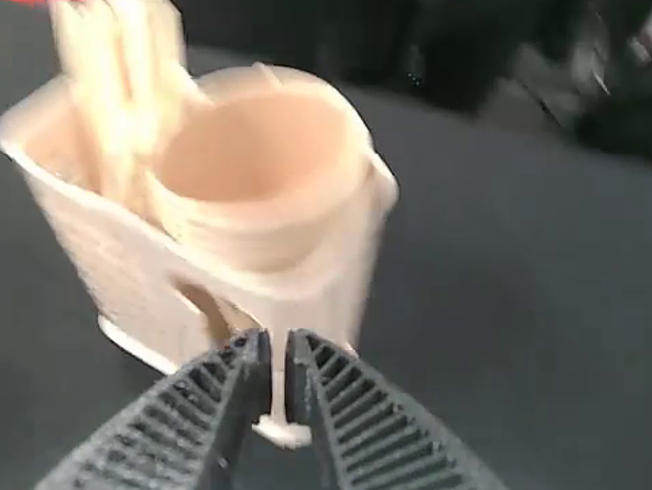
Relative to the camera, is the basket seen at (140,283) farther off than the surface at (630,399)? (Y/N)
N
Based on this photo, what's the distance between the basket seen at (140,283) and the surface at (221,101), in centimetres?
8.4 cm
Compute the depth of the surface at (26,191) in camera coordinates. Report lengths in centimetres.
41.5 cm
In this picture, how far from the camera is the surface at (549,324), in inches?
14.2 in
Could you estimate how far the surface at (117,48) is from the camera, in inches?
10.3 in
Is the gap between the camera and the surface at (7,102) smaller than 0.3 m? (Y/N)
N
